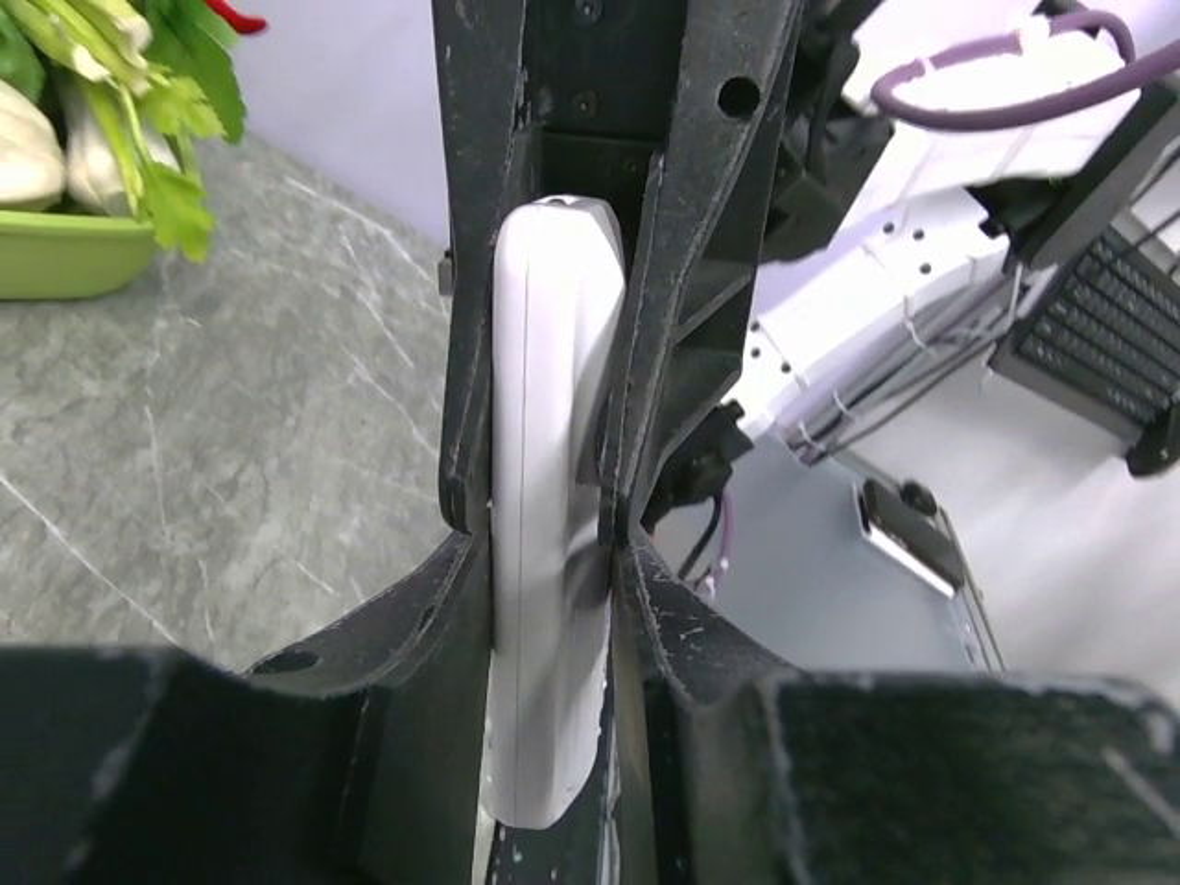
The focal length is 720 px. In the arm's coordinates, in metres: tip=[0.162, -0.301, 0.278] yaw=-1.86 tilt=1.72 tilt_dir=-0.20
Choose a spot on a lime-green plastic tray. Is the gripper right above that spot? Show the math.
Lime-green plastic tray: pixel (56, 257)
Where the gripper would land: (559, 532)
Gap right in the image ≈ -0.211 m
Gap up in the image ≈ 0.253 m
Image right, in the arm's axes = (cos(yaw), sin(yaw)) = (cos(-1.86), sin(-1.86)) = (-0.285, -0.958)
Image up, in the arm's axes = (-sin(yaw), cos(yaw)) = (0.958, -0.285)
Move = gap right * image right + gap up * image up = -0.211 * (-0.285, -0.958) + 0.253 * (0.958, -0.285) = (0.303, 0.130) m
Target = tip + move = (0.162, -0.301) + (0.303, 0.130) = (0.465, -0.171) m
Distance to move = sqrt(0.303^2 + 0.130^2) = 0.330 m
Lined up (within 0.02 m)? 0.330 >= 0.02, so no
